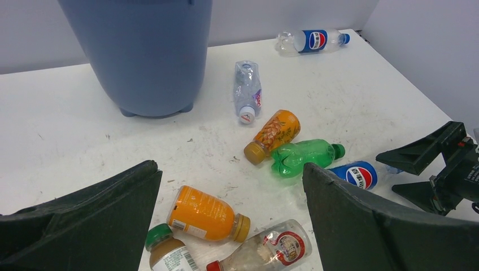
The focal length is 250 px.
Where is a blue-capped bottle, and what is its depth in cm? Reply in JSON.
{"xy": [301, 42], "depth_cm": 66.8}
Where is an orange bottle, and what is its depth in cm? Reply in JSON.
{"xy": [201, 215], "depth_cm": 34.3}
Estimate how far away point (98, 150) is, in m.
0.44
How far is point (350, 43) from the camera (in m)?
0.77
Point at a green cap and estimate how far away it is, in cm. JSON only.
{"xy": [160, 232], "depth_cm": 33.4}
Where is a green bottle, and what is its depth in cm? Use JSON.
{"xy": [314, 151], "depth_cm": 43.6}
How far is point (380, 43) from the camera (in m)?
0.80
